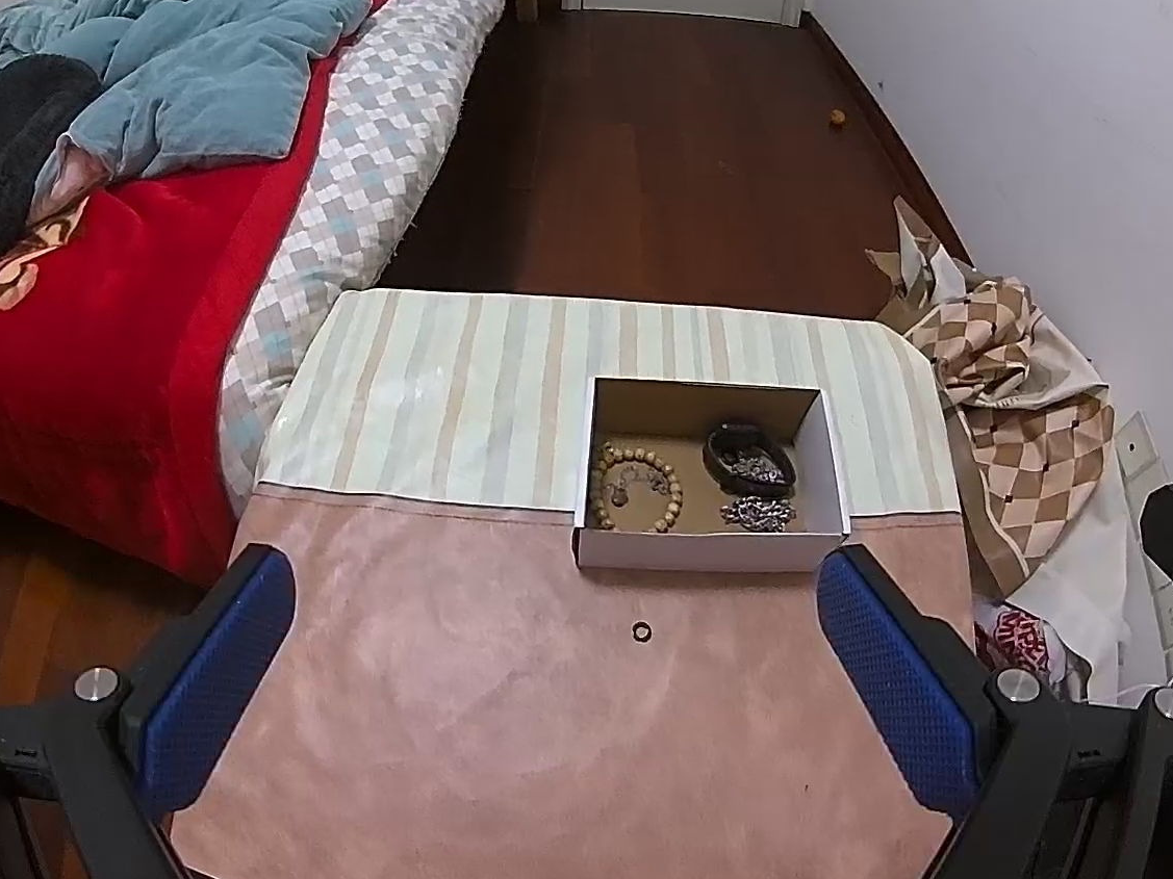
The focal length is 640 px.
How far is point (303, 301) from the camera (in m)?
0.588
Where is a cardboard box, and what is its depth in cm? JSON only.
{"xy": [654, 414], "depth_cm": 48.8}
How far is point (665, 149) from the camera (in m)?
1.565
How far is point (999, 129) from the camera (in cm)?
101.9
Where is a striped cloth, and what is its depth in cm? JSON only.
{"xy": [423, 395], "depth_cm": 53.9}
